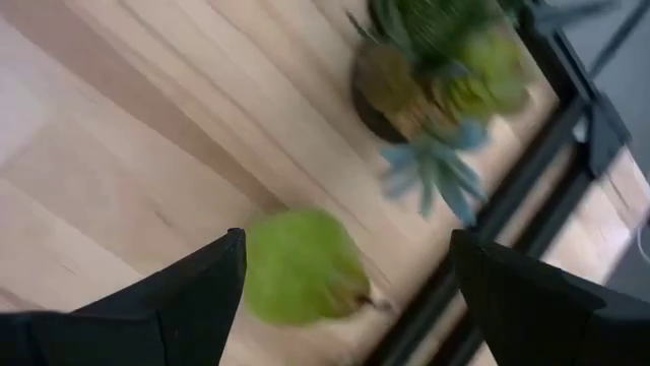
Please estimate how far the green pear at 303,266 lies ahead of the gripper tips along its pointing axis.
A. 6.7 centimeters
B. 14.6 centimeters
A.
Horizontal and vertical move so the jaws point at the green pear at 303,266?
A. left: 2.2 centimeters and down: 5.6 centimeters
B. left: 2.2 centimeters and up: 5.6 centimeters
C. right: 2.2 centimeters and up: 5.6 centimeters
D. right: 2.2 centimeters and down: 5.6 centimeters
A.
